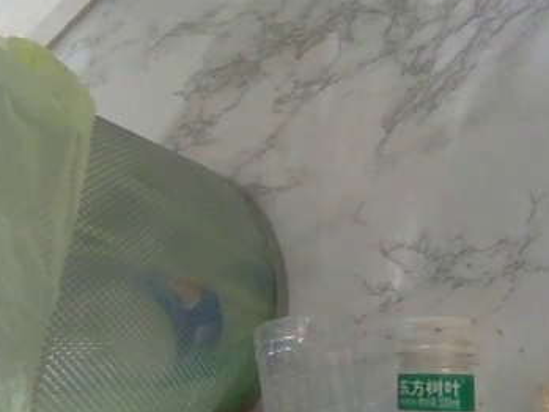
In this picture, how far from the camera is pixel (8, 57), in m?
About 0.231 meters.
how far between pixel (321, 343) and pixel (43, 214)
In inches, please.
About 8.2 inches.
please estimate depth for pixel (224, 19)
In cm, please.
About 49.8 centimeters.
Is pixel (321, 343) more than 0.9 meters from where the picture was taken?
No.
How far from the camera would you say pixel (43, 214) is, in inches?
About 8.9 inches.
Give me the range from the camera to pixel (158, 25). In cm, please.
About 54.0 centimeters.
